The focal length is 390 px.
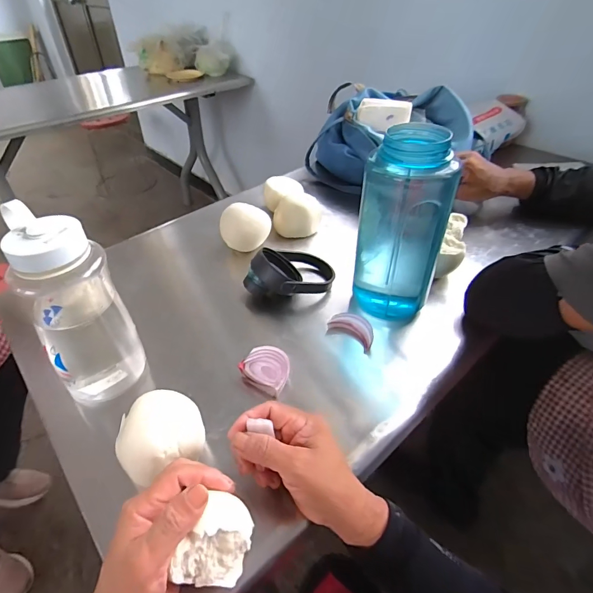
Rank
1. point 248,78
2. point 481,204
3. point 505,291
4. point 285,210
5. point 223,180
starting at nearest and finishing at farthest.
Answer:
point 505,291
point 285,210
point 481,204
point 248,78
point 223,180

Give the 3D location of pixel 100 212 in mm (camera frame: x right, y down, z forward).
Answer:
(-1234, -528, 2357)

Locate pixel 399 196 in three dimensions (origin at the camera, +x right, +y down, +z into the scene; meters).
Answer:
(0.111, -0.110, 0.421)

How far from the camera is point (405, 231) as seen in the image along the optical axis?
0.434 metres

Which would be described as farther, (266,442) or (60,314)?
(60,314)

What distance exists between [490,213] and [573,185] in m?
0.141

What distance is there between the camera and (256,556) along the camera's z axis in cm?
34.2

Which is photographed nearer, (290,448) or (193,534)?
(193,534)

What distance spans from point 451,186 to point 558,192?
438mm

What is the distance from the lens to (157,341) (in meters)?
1.066

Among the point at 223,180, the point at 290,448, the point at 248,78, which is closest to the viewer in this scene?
the point at 290,448

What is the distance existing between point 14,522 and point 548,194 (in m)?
1.512

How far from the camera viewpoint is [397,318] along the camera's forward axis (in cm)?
52.0

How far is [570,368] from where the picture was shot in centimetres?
62.6

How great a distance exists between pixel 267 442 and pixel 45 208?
8.691 ft

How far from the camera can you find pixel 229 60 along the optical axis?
61.16 inches

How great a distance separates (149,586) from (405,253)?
1.248ft

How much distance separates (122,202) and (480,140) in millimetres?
2197

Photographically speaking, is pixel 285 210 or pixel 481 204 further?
pixel 481 204

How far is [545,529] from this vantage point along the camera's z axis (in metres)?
0.979

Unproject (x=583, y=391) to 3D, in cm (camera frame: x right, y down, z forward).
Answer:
(42.5, 14.0, 60.1)

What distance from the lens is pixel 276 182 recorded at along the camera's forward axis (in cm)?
72.7

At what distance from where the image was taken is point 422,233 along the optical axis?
0.437m
